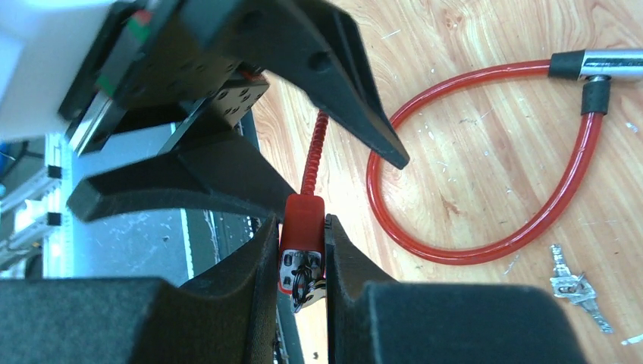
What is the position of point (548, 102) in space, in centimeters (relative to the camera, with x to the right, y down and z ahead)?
(20.3, -6.8, 28.5)

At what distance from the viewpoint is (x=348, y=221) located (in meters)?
0.364

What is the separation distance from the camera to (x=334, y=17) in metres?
0.142

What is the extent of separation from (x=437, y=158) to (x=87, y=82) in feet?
0.967

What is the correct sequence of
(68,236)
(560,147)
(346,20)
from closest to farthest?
(346,20)
(560,147)
(68,236)

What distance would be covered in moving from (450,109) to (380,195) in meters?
0.112

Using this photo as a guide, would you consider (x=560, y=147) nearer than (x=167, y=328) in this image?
No

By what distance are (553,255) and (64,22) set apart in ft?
1.094

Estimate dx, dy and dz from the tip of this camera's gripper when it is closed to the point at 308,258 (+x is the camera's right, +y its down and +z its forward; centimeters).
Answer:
(0.2, 1.1, -2.1)

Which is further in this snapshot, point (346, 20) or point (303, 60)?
point (346, 20)

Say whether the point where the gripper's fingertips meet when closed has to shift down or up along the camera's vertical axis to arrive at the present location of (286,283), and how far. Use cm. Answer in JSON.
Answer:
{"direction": "down", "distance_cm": 2.1}

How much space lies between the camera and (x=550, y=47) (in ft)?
0.954

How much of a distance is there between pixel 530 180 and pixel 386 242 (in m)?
0.142

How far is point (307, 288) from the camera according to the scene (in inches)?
5.03

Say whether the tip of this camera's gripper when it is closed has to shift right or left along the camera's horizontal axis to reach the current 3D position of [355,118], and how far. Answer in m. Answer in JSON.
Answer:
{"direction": "right", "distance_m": 0.021}

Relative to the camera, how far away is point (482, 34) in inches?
12.69

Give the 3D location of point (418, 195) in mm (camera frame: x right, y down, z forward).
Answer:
(101, 15, 329)

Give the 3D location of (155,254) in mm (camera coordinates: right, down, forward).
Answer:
(-262, 119, 520)

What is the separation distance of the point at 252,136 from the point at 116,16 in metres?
0.371

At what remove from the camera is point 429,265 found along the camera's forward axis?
1.028 feet

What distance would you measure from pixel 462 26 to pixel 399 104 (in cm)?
9.9

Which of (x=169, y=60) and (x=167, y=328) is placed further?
(x=169, y=60)

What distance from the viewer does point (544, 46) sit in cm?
29.3

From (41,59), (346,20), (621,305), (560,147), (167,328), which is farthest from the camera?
(560,147)

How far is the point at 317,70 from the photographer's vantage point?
0.377 feet

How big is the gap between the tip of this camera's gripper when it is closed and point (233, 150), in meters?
0.065

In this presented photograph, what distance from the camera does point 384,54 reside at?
0.374 m
